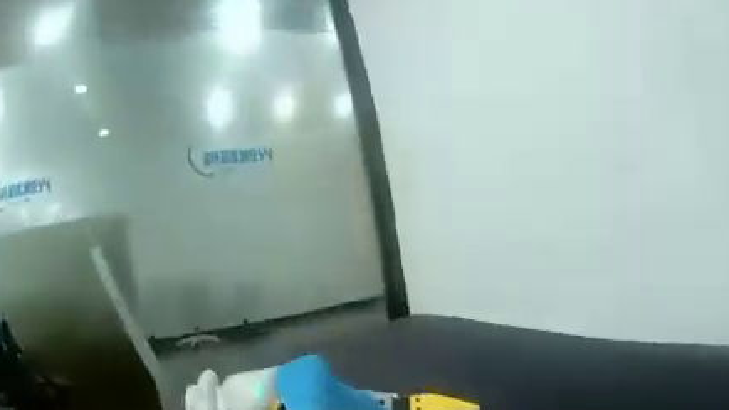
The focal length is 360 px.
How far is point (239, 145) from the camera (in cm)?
97.7
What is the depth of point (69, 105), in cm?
80.2
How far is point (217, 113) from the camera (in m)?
0.956
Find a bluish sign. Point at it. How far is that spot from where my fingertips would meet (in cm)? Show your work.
Where the fingertips would meet: at (343, 398), depth ≈ 12.8 cm
Bluish sign: at (207, 162), depth ≈ 94.5 cm
Ahead = object depth − fingertip depth = 94.5 − 12.8 = 81.7 cm
Right of the fingertips ≈ -31.0 cm
Down from the fingertips ≈ -31.2 cm
Total distance = √(ahead² + right² + down²) = √(81.7² + (-31.0)² + (-31.2)²) = 92.8 cm
